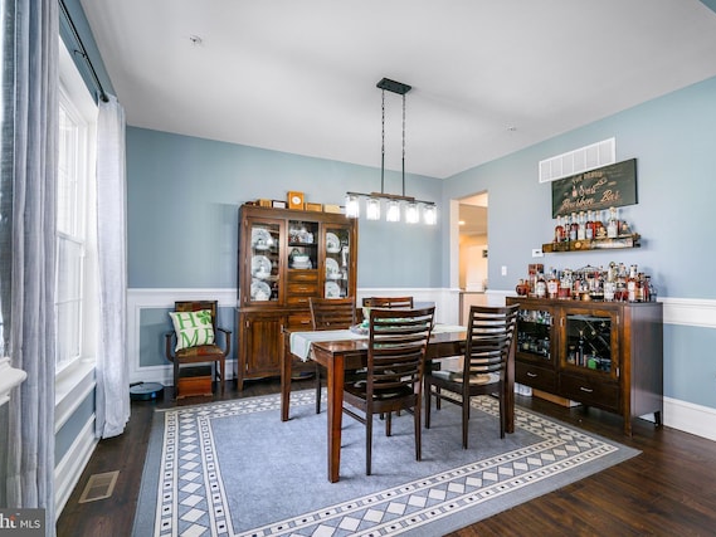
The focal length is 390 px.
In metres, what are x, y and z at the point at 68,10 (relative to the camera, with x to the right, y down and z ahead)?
(-1.51, -1.35, 2.03)

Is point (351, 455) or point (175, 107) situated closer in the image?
point (351, 455)

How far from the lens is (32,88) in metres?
1.36

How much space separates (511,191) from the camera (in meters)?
4.76

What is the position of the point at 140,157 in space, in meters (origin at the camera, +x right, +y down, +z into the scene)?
(-2.35, -1.20, 4.21)

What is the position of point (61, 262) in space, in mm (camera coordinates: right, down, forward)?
(-1895, -41, 2488)

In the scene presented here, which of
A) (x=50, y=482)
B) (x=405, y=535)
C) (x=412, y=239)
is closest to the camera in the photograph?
(x=50, y=482)

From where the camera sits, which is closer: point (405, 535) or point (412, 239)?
point (405, 535)

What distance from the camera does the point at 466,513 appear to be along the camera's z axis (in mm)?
1946

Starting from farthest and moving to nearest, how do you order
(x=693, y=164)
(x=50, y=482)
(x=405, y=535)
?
(x=693, y=164) > (x=405, y=535) > (x=50, y=482)

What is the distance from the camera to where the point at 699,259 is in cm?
306

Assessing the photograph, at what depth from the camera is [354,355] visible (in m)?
2.37

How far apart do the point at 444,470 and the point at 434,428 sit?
0.68 m

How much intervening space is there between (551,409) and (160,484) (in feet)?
10.4

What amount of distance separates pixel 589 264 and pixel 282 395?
10.4ft

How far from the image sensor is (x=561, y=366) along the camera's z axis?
11.4ft

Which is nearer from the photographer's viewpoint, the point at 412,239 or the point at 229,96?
the point at 229,96

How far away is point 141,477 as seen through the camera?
7.48ft

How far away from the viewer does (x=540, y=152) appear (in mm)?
4376

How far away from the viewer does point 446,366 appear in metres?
5.00

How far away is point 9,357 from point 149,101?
3086 millimetres

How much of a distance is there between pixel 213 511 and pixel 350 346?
1119mm

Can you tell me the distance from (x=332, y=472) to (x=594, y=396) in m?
2.33
